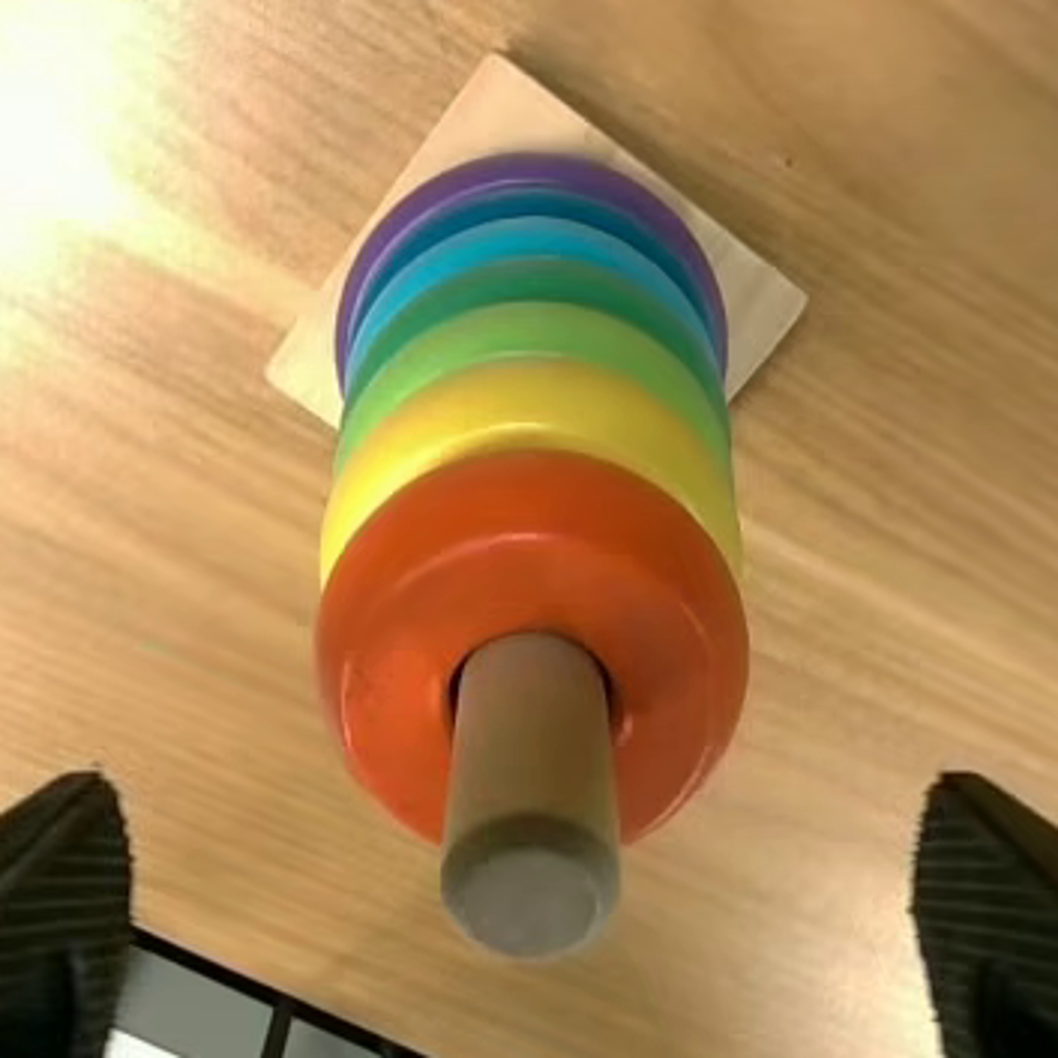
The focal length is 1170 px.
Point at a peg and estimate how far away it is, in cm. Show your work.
Location: (531, 741)
Endpoints: (448, 795), (615, 795)
Apparent size = 615 - 448 = 167 px
True size: about 1.4 cm
Distance = focal length * true size / apparent size = 1170 * 1.4 / 167 = 9.8 cm
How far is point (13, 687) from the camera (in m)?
0.297
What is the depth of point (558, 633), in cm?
11.8
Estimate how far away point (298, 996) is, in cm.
32.9
